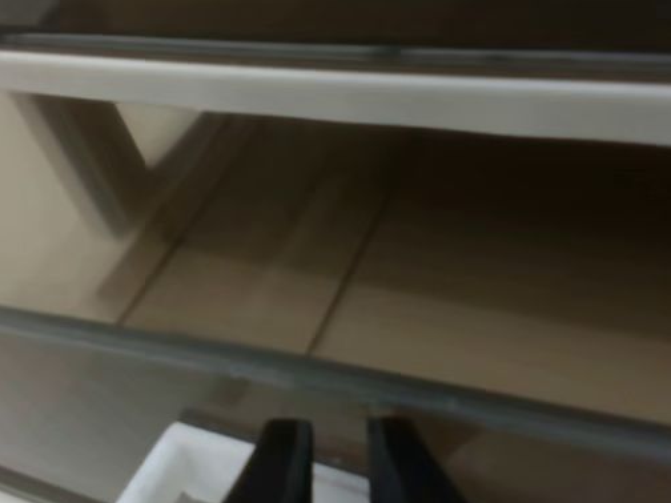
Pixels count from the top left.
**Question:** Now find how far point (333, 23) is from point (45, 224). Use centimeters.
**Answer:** approximately 13.8cm

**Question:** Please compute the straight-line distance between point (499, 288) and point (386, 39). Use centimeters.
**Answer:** approximately 11.9cm

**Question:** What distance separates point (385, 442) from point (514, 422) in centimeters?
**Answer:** approximately 1.9cm

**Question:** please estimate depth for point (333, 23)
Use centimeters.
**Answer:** approximately 15.1cm

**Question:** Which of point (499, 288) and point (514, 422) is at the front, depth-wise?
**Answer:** point (514, 422)

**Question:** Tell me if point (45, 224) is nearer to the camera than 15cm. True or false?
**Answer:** false

